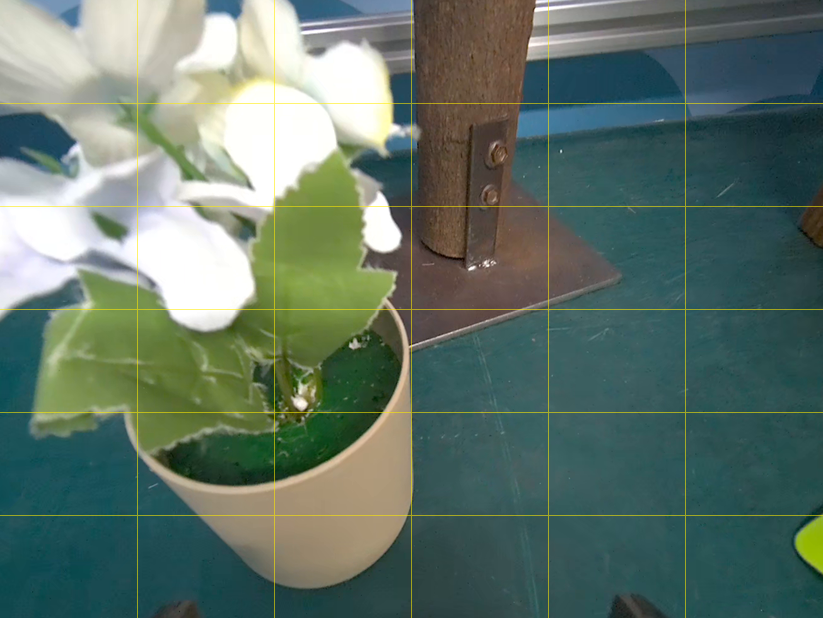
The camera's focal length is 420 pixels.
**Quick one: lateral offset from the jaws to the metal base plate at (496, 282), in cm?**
Right 5.1 centimeters

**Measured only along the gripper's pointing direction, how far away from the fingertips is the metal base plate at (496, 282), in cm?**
17.4 centimeters

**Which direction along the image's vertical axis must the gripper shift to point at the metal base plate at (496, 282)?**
Up

